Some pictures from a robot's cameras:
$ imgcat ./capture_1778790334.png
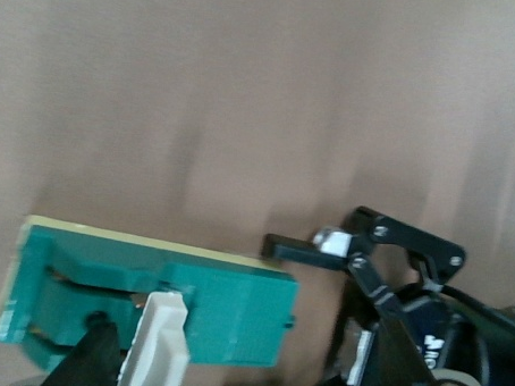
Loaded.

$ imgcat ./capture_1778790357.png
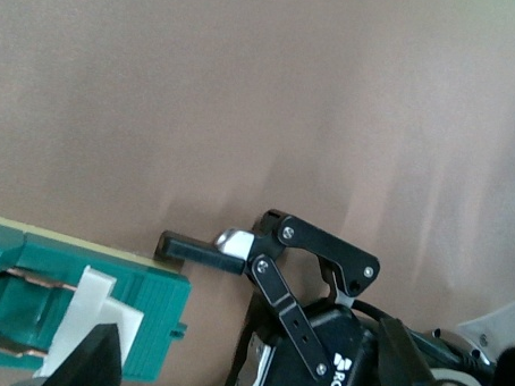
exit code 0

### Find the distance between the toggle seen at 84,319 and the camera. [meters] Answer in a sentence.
The distance from the camera to the toggle seen at 84,319 is 0.148 metres.

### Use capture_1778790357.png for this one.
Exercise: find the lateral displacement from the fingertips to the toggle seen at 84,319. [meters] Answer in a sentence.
With respect to the gripper tips, the lateral displacement of the toggle seen at 84,319 is 0.055 metres left.

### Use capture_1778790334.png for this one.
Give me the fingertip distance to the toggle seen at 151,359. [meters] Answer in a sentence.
The gap from the gripper tips to the toggle seen at 151,359 is around 0.040 metres.

